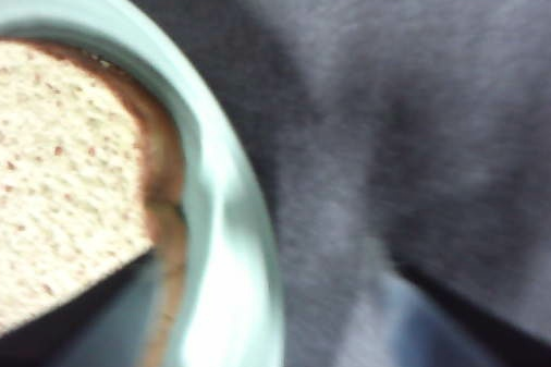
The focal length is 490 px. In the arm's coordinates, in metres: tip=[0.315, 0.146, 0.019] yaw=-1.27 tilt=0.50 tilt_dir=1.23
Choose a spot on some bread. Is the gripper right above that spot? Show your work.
Bread: at (49, 160)
Spot straight below the gripper: (277, 253)
Offset right in the image ≈ -0.067 m
Offset up in the image ≈ 0.024 m
Image right, in the arm's axes = (cos(yaw), sin(yaw)) = (cos(-1.27), sin(-1.27)) = (0.296, -0.955)
Image up, in the arm's axes = (-sin(yaw), cos(yaw)) = (0.955, 0.296)
Move = offset right * image right + offset up * image up = -0.067 * (0.296, -0.955) + 0.024 * (0.955, 0.296) = (0.003, 0.071) m
Target = tip + move = (0.315, 0.146) + (0.003, 0.071) = (0.318, 0.217) m
Distance to move = sqrt(0.003^2 + 0.071^2) = 0.071 m
Lined up (within 0.02 m)? 0.071 >= 0.02, so no
